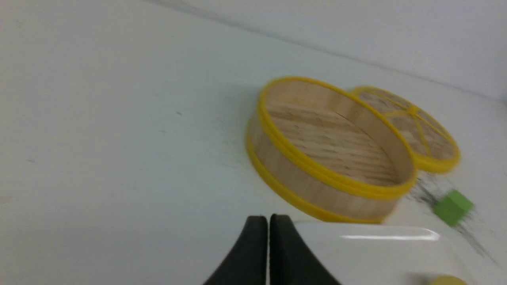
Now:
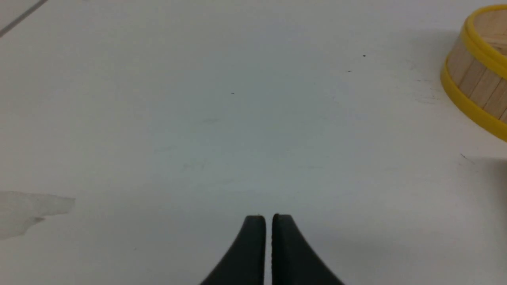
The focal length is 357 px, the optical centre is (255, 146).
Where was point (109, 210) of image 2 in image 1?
out of view
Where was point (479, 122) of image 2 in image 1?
[269, 185]
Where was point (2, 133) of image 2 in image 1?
out of view
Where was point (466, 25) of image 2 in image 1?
[259, 101]
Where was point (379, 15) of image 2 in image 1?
[200, 70]
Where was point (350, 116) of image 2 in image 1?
[159, 187]
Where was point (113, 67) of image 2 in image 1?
out of view
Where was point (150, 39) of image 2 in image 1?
out of view
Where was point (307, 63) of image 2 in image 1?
[123, 125]
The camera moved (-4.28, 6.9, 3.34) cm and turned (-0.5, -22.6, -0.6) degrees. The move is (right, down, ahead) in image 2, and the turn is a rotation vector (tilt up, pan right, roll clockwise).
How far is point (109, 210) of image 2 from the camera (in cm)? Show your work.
Same point in image 1: out of view, so can't triangulate
Depth: about 25.1 cm
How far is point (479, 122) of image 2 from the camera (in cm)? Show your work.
Same point in image 1: (269, 185)
Lens distortion: small
Without the rotation = (269, 185) rotated by (0.5, 22.6, 0.6) degrees = (420, 187)
Shift in y = 187 - 122 = 65 px
Pixels from centre = 187 - 146 = 41 px
Depth = (focal length * move down - pixels from centre * move ahead) / shift = (357 * 6.9 - 41 * 3.34) / 65 = (2463.3 - 136.94) / 65 = 2326.36 / 65 = 35.8 cm
